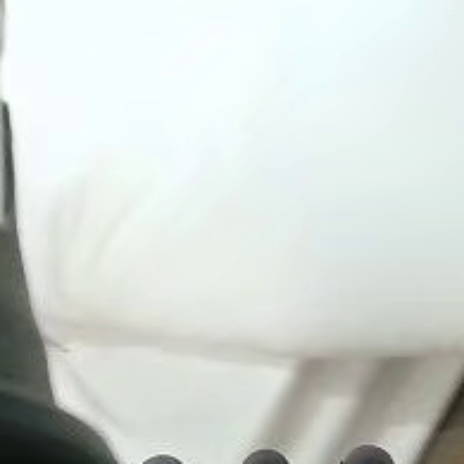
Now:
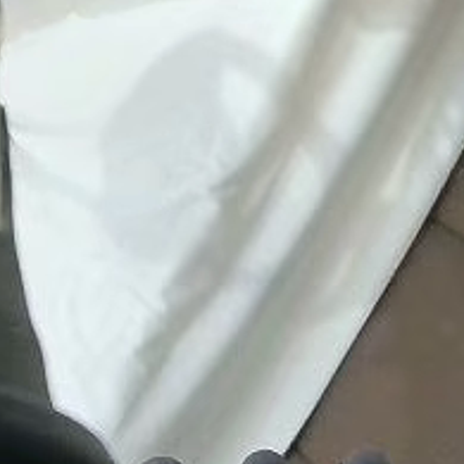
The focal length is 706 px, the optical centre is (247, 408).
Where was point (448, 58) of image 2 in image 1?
[392, 424]
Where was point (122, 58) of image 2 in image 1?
[176, 399]
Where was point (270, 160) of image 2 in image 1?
out of view
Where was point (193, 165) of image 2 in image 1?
out of view
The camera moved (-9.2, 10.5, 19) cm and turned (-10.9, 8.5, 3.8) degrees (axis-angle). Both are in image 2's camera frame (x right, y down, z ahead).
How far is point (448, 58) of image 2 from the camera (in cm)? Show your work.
In image 1: (392, 424)
Lens distortion: small
With the camera's turn undone = (392, 424) rotated by (10.9, -8.5, -3.8) degrees = (283, 283)
Parallax in y = 283 - 58 = 225 px
Pixels from centre = 283 - 408 = -125 px
Depth = (focal length · move down - pixels from centre · move ahead) / parallax = (706 · 10.5 - (-125) · 19) / 225 = (7413 - (-2375)) / 225 = 9788 / 225 = 43.5 cm
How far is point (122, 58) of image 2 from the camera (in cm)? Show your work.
In image 1: (176, 399)
Lens distortion: small
With the camera's turn undone = (176, 399) rotated by (10.9, -8.5, -3.8) degrees = (60, 269)
Parallax in y = 269 - 58 = 211 px
Pixels from centre = 269 - 408 = -139 px
Depth = (focal length · move down - pixels from centre · move ahead) / parallax = (706 · 10.5 - (-139) · 19) / 211 = (7413 - (-2641)) / 211 = 10054 / 211 = 47.6 cm
